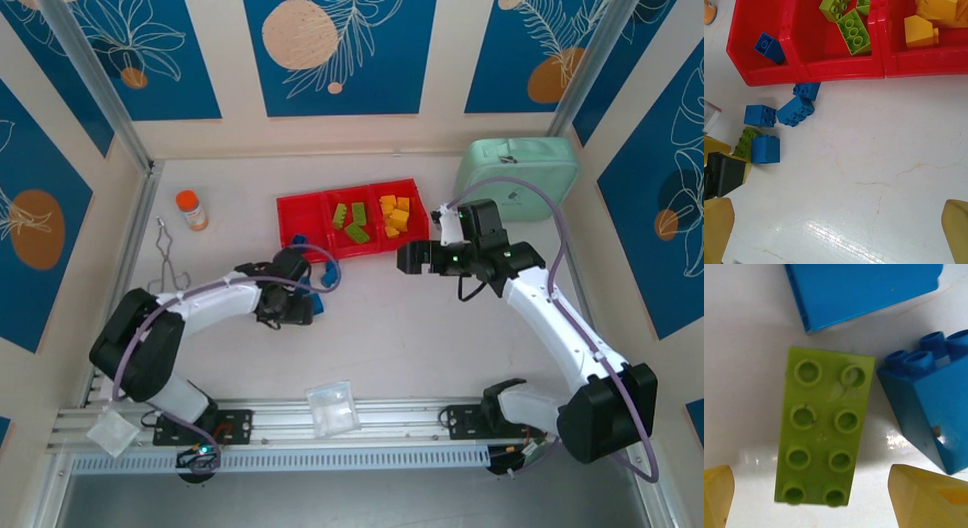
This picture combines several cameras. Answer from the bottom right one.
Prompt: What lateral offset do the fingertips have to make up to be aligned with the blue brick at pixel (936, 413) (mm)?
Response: 42 mm to the right.

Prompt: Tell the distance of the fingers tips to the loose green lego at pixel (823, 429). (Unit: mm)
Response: Around 26 mm.

